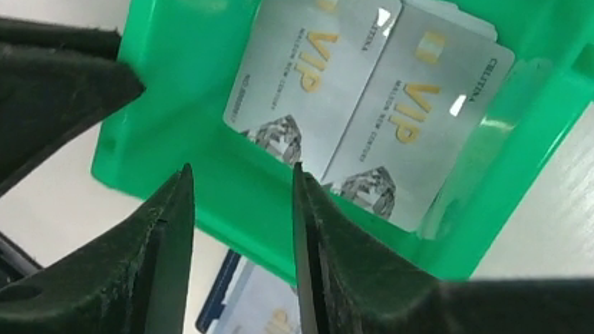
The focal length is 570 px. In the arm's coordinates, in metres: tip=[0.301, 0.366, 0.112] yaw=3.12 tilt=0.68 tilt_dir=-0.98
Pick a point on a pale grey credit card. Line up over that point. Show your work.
Pale grey credit card: at (323, 22)
Spot straight below the gripper: (345, 87)
Error right in the image ≈ -0.010 m
Error up in the image ≈ 0.026 m
Image right, in the arm's axes = (cos(yaw), sin(yaw)) = (cos(3.12), sin(3.12)) = (-1.000, 0.022)
Image up, in the arm's axes = (-sin(yaw), cos(yaw)) = (-0.022, -1.000)
Move = error right × image right + error up × image up = -0.010 × (-1.000, 0.022) + 0.026 × (-0.022, -1.000) = (0.009, -0.026) m
Goal = tip + move = (0.301, 0.366) + (0.009, -0.026) = (0.310, 0.340) m
Distance to move = √(0.009² + (-0.026)²) = 0.028 m
Lined up to begin with (within 0.02 m)? 0.028 ≥ 0.02, so no
